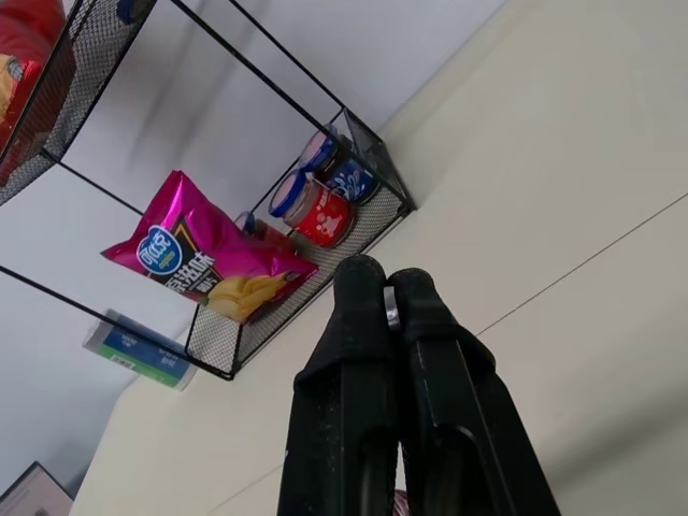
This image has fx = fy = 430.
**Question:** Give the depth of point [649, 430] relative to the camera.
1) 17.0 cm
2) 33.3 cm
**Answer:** 1)

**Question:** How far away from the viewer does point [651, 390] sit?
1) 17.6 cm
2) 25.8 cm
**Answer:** 1)

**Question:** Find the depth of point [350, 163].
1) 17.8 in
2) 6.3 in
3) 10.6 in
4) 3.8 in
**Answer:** 1)

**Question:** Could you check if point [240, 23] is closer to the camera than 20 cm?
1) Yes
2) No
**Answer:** 2)

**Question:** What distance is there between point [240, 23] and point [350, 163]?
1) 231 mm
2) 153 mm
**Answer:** 1)

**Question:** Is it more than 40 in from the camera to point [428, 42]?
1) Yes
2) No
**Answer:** 2)

